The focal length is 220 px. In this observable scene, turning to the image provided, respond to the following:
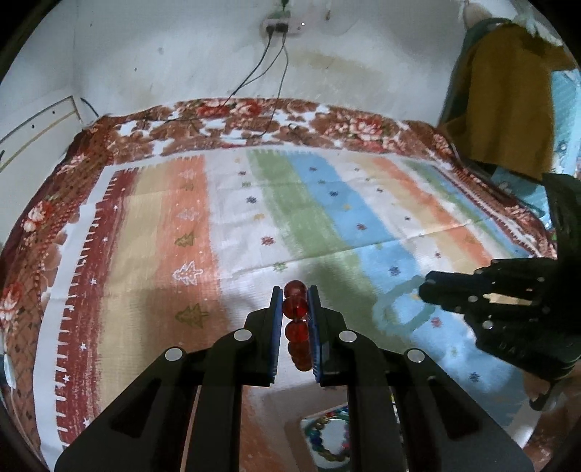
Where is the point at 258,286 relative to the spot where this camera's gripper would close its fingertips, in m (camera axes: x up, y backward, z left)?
(-0.028, -0.165, 0.049)

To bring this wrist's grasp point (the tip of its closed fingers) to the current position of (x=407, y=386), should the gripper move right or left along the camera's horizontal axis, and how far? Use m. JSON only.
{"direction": "right", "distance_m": 0.037}

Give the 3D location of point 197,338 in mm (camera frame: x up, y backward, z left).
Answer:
(-115, -224, 112)

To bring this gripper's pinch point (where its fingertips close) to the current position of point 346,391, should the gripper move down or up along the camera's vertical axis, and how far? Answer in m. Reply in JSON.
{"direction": "down", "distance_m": 0.136}

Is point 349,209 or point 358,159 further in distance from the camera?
point 358,159

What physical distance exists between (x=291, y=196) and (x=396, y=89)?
42.66 inches

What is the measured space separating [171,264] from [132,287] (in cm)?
7.1

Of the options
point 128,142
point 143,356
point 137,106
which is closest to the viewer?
point 143,356

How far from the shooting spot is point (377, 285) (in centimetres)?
32.9

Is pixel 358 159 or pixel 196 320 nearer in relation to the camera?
pixel 196 320

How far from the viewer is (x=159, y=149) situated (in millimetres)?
547

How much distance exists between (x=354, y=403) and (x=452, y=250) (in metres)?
0.52

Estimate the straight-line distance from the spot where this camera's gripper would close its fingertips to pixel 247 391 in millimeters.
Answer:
144

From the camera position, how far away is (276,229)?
38.3cm

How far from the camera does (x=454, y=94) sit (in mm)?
947

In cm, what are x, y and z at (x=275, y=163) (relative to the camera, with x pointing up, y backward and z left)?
(19.9, -56.0, 4.8)

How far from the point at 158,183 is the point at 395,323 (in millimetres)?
536

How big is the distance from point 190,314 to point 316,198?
1.131 feet

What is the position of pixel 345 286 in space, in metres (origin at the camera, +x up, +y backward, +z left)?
(-0.069, -0.319, -0.076)

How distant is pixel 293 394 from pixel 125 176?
587 mm

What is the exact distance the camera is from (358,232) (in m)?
0.41

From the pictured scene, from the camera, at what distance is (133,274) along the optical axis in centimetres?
26.3

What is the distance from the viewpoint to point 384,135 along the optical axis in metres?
0.91

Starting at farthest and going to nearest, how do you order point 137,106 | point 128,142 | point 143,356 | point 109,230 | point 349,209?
point 137,106, point 128,142, point 349,209, point 109,230, point 143,356

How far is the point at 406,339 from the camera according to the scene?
0.859 feet

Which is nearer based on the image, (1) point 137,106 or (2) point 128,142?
(2) point 128,142

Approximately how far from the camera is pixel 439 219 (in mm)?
517
